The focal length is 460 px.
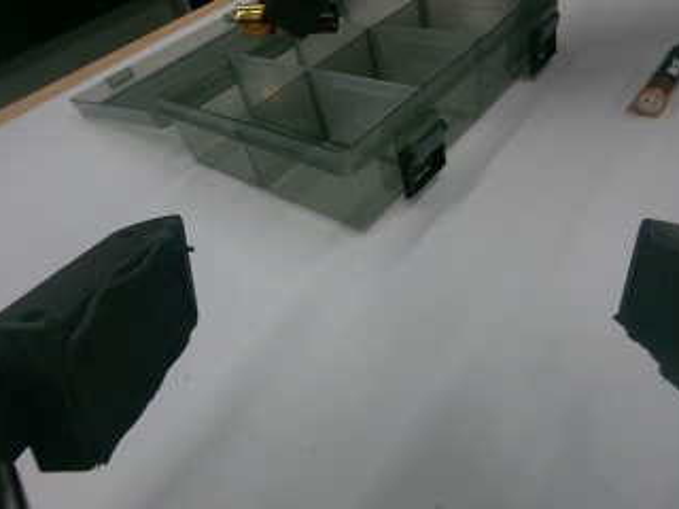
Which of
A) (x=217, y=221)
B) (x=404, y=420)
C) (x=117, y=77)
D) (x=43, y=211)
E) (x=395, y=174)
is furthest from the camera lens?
(x=117, y=77)

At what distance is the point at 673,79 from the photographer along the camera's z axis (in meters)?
0.21

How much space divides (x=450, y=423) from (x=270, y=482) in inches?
2.17

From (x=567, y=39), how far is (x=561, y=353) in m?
0.23

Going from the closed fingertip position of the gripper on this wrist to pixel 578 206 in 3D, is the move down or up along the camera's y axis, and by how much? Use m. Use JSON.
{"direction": "up", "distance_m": 0.022}

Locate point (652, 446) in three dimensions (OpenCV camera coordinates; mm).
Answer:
(84, 51, 116)

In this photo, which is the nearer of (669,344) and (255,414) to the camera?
(669,344)

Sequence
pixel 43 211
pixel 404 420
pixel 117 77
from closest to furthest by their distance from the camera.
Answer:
pixel 404 420 < pixel 43 211 < pixel 117 77

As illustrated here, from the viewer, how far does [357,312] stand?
0.557ft

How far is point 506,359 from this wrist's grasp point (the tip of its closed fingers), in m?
0.06

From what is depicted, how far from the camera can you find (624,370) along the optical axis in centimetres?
13.2

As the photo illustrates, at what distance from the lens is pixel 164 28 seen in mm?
520

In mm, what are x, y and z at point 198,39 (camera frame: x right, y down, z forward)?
(-118, -181, 396)

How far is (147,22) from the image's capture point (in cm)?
168.4

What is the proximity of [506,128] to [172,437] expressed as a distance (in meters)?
0.20

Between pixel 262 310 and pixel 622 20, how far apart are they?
293 millimetres

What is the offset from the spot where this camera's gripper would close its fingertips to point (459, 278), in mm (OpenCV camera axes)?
(26, 7, 59)

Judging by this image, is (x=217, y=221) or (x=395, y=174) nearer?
(x=395, y=174)

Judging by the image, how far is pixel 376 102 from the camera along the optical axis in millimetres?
206

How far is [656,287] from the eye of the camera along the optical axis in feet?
0.25

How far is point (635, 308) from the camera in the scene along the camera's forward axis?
81 mm

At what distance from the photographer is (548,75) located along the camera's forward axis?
0.835 ft

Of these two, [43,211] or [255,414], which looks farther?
[43,211]

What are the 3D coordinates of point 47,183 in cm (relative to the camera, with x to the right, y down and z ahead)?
(-17.3, -4.2, 28.7)

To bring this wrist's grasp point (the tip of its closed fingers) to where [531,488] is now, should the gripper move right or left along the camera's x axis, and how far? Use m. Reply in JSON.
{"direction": "right", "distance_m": 0.032}

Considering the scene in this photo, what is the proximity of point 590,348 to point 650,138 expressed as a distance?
0.12m

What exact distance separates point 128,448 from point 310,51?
0.759ft
